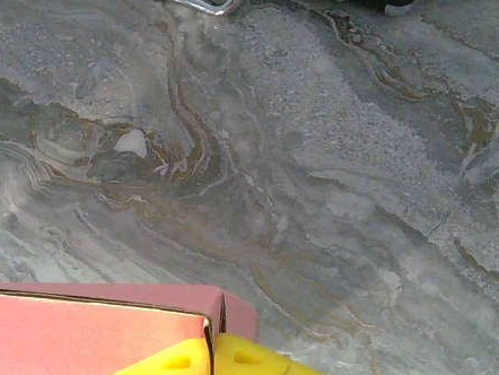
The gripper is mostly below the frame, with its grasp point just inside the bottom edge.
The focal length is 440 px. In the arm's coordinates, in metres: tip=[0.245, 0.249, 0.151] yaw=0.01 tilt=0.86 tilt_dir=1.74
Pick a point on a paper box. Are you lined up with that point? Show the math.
Paper box: at (0, 346)
Spot straight below the gripper: (261, 374)
Offset right in the image ≈ -0.058 m
Offset up in the image ≈ 0.005 m
Image right, in the arm's axes = (cos(yaw), sin(yaw)) = (cos(0.01), sin(0.01)) = (1.000, 0.010)
Image up, in the arm's axes = (-sin(yaw), cos(yaw)) = (-0.010, 1.000)
Move = offset right × image right + offset up × image up = -0.058 × (1.000, 0.010) + 0.005 × (-0.010, 1.000) = (-0.058, 0.004) m
Target = tip + move = (0.245, 0.249) + (-0.058, 0.004) = (0.187, 0.253) m
Distance to move = √((-0.058)² + 0.004²) = 0.058 m
Lined up (within 0.02 m)? 0.058 ≥ 0.02, so no
